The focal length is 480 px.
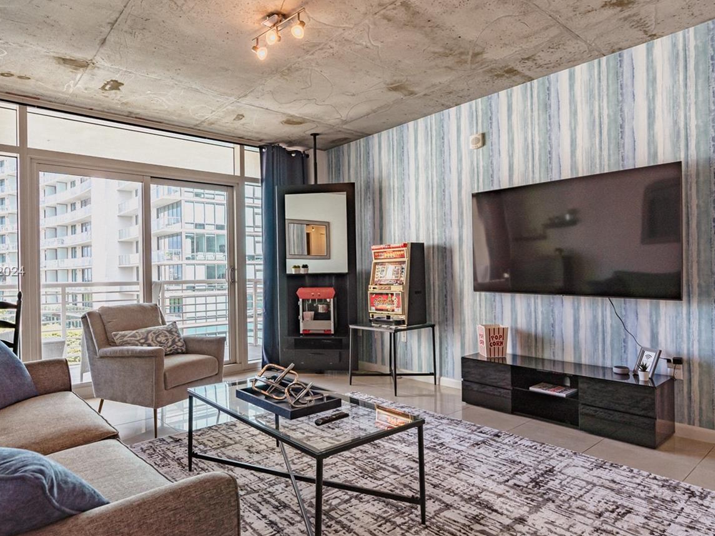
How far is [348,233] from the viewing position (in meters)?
5.16

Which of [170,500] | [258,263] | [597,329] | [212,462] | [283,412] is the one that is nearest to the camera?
[170,500]

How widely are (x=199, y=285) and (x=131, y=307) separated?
1.34m

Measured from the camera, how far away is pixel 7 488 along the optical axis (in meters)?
0.93

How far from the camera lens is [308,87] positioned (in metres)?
3.88

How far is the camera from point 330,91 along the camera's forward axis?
3981mm

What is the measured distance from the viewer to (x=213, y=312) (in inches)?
202

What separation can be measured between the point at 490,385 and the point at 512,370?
22 centimetres

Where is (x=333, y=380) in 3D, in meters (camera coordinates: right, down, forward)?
(-0.25, 1.12, 4.79)

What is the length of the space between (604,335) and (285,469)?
95.6 inches

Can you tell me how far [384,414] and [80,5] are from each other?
2709 mm

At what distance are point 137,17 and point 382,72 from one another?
1.73 metres

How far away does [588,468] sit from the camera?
2.69 m

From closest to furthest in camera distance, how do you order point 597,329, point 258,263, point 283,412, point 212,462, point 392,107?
point 283,412
point 212,462
point 597,329
point 392,107
point 258,263

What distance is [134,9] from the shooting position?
264cm

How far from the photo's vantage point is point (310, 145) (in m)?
5.64

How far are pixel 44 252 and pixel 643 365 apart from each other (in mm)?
4658

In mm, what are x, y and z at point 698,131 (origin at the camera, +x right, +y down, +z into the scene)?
(2102, -847, 3156)

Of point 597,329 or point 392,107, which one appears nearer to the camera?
point 597,329

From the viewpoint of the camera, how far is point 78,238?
4.21m

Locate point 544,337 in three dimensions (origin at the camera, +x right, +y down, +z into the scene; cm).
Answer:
(146, 55, 389)
